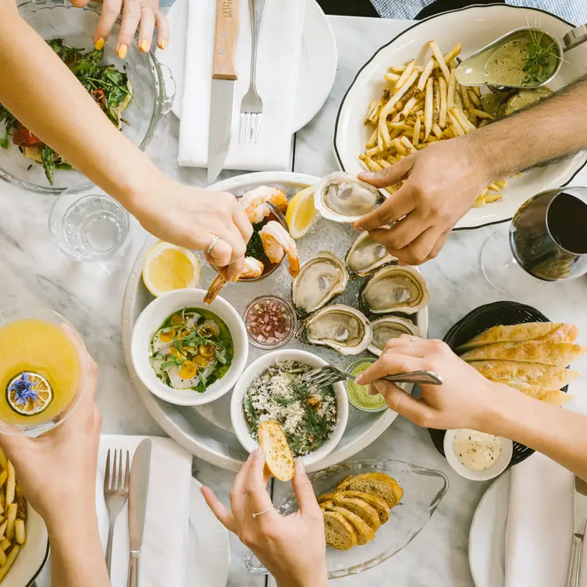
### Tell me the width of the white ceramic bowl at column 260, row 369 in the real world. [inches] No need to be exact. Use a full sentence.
The estimated width of the white ceramic bowl at column 260, row 369 is 6 in.

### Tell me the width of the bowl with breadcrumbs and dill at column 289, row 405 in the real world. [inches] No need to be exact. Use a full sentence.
The estimated width of the bowl with breadcrumbs and dill at column 289, row 405 is 6 in.

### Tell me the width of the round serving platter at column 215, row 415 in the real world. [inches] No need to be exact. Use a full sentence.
The estimated width of the round serving platter at column 215, row 415 is 15 in.

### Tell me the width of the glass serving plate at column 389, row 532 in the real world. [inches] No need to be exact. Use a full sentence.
The estimated width of the glass serving plate at column 389, row 532 is 5 in.

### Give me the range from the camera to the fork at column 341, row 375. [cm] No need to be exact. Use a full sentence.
The camera is separated from the fork at column 341, row 375 by 102 cm.

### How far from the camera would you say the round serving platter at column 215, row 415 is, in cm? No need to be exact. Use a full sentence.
The round serving platter at column 215, row 415 sits 107 cm from the camera.

